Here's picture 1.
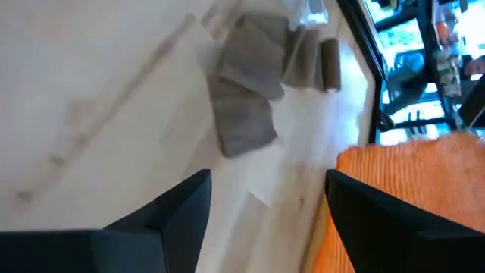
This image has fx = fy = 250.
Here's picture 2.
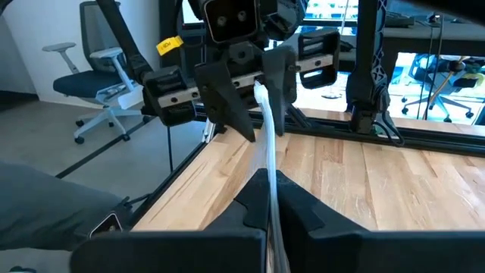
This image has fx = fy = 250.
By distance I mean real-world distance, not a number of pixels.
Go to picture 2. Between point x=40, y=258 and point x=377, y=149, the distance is 59 in.
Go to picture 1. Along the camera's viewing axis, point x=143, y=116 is 8 in out.
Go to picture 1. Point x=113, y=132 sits 8 in from the camera.
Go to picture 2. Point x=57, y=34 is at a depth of 101 in.
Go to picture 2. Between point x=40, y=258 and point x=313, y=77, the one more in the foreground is point x=313, y=77.
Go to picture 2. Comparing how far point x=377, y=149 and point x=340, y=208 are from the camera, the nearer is point x=340, y=208.
